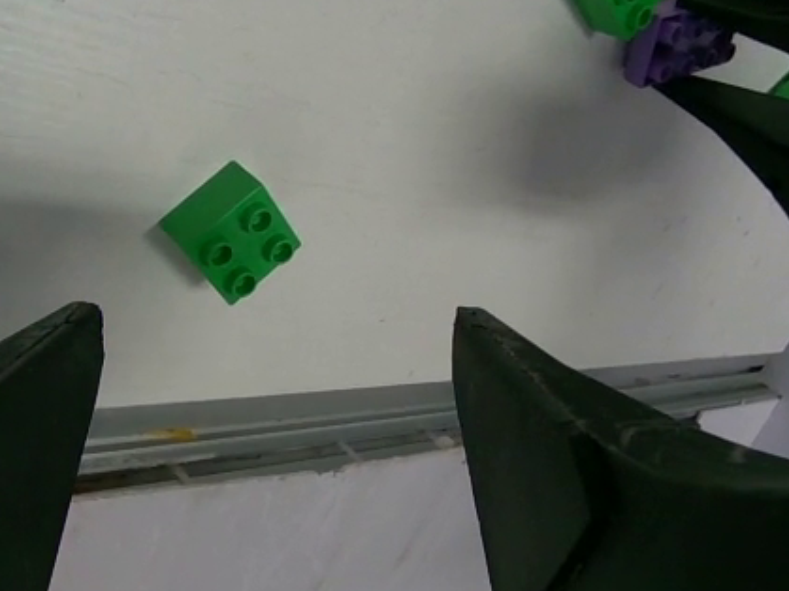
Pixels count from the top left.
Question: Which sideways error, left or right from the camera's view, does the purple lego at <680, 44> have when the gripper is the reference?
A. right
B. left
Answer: A. right

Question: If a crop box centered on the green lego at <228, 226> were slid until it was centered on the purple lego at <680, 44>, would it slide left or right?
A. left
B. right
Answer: B. right

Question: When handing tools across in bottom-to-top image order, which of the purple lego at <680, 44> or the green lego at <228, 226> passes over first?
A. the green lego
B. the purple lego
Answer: A. the green lego

